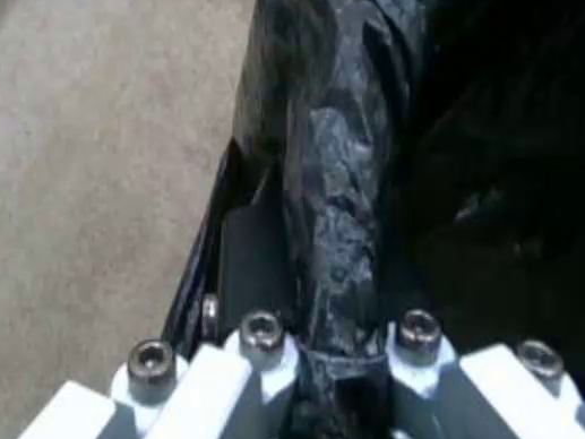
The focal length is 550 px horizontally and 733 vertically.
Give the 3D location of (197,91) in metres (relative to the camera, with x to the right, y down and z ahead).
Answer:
(-0.096, -0.097, 0.549)

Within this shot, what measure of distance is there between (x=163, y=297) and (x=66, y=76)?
0.683 feet

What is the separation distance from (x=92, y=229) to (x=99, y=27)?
0.183 m

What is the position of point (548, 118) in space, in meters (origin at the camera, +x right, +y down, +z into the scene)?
(0.097, -0.029, 0.217)

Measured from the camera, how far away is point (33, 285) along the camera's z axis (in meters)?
0.448

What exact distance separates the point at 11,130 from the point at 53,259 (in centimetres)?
11.5

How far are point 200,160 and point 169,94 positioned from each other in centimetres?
6.7

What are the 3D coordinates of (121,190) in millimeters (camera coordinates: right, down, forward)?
(-157, -20, 494)

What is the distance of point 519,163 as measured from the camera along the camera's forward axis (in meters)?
0.227

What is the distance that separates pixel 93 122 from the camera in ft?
1.696

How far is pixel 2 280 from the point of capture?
0.446 metres

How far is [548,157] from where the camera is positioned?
0.226 metres

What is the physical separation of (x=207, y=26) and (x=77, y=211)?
209 mm

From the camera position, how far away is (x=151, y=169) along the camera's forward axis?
0.507 metres

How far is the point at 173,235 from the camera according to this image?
1.590 ft

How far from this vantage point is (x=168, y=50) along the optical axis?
22.22 inches

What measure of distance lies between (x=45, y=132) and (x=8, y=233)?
0.084m

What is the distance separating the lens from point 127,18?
1.879 ft
